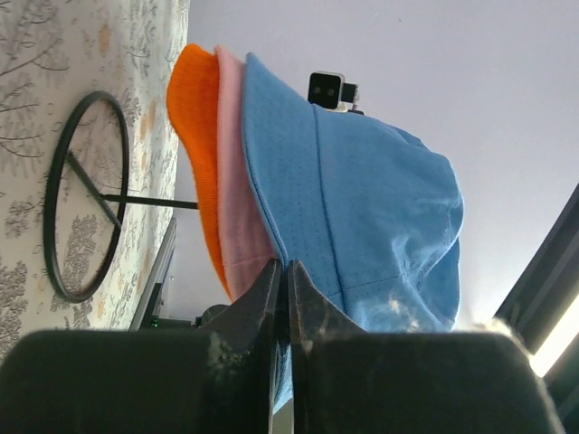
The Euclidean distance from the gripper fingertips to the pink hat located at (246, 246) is 1.8 centimetres.
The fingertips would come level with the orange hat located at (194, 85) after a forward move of 6.9 centimetres.
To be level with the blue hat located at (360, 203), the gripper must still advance 4.0 centimetres.
